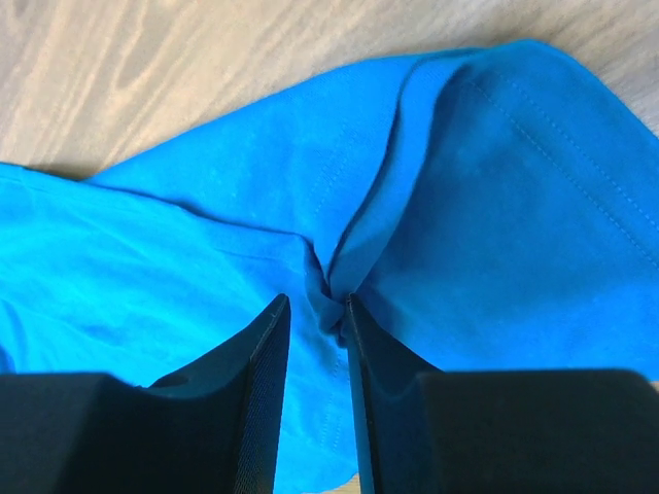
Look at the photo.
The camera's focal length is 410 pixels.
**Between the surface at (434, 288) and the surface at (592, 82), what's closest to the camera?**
the surface at (592, 82)

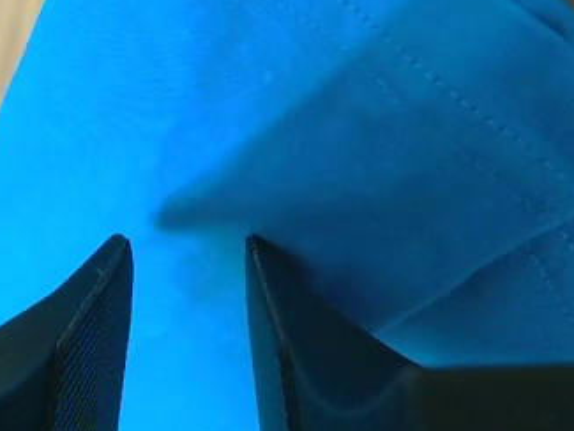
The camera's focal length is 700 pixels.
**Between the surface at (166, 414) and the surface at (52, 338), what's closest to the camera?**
the surface at (52, 338)

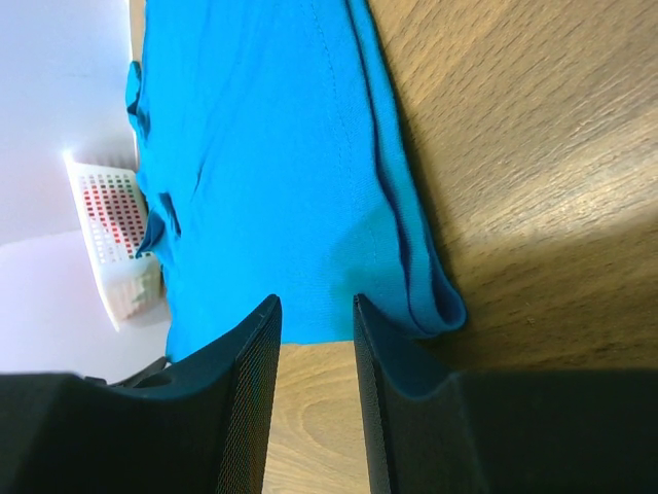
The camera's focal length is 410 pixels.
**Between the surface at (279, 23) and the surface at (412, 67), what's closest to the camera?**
the surface at (412, 67)

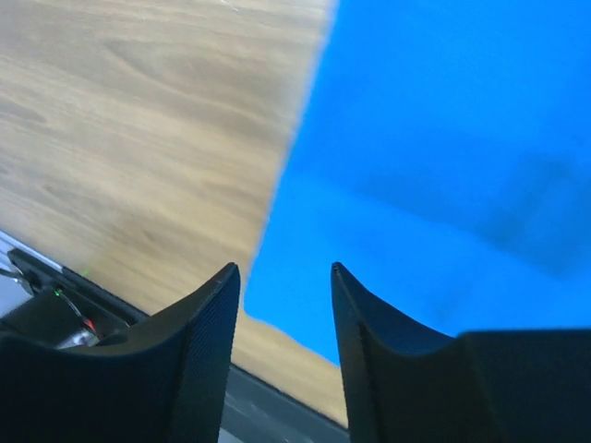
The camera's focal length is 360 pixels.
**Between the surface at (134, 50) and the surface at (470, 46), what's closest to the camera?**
the surface at (470, 46)

